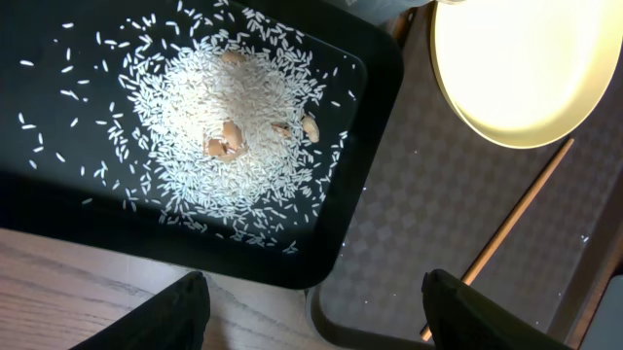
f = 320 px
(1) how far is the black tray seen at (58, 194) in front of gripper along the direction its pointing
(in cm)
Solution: The black tray seen at (58, 194): 11.5 centimetres.
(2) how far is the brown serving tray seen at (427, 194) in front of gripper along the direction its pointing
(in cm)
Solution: The brown serving tray seen at (427, 194): 17.3 centimetres.
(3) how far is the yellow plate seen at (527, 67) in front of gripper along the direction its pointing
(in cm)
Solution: The yellow plate seen at (527, 67): 22.2 centimetres.
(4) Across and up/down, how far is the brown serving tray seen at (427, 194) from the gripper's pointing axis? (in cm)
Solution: The sideways and vertical offset from the gripper's axis to the brown serving tray seen at (427, 194) is 10.1 centimetres right and 6.6 centimetres down.
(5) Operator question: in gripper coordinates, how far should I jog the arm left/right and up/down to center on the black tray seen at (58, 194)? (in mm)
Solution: In the gripper frame, pointing the fingers straight at the black tray seen at (58, 194) calls for a shift of 174 millimetres left and 34 millimetres down.
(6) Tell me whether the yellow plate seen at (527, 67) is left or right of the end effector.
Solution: From what I can see, right.
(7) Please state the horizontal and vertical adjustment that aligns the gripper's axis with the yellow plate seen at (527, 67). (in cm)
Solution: The alignment correction needed for the yellow plate seen at (527, 67) in the end effector's frame is 18.9 centimetres right and 3.6 centimetres up.
